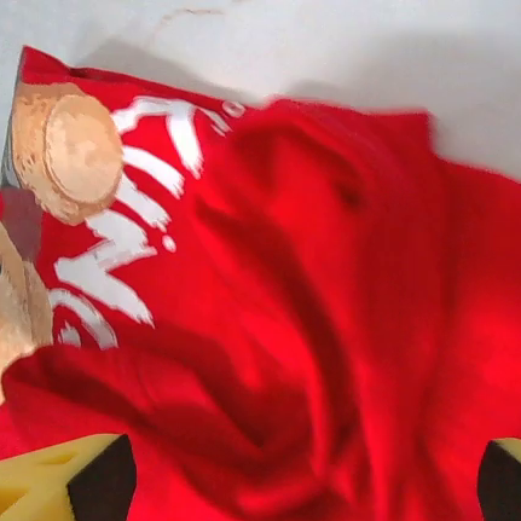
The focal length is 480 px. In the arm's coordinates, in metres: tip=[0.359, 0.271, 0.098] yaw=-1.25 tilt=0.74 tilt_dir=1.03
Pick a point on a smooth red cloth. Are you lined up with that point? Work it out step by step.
Smooth red cloth: at (372, 302)
Where the gripper would land if lowered straight down: (398, 416)
Error right in the image ≈ -0.005 m
Error up in the image ≈ 0.033 m
Image right, in the arm's axes = (cos(yaw), sin(yaw)) = (cos(-1.25), sin(-1.25)) = (0.315, -0.949)
Image up, in the arm's axes = (-sin(yaw), cos(yaw)) = (0.949, 0.315)
Move = error right * image right + error up * image up = -0.005 * (0.315, -0.949) + 0.033 * (0.949, 0.315) = (0.030, 0.015) m
Target = tip + move = (0.359, 0.271) + (0.030, 0.015) = (0.389, 0.286) m
Distance to move = sqrt(0.030^2 + 0.015^2) = 0.034 m
Lined up (within 0.02 m)? 0.034 >= 0.02, so no
